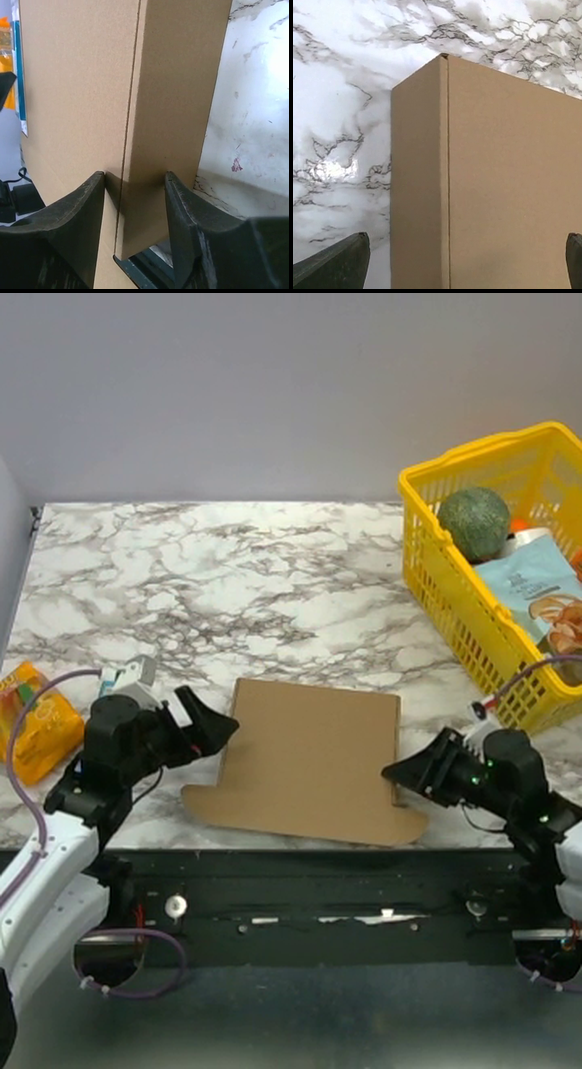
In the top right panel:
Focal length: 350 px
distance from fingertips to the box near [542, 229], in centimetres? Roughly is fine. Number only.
9
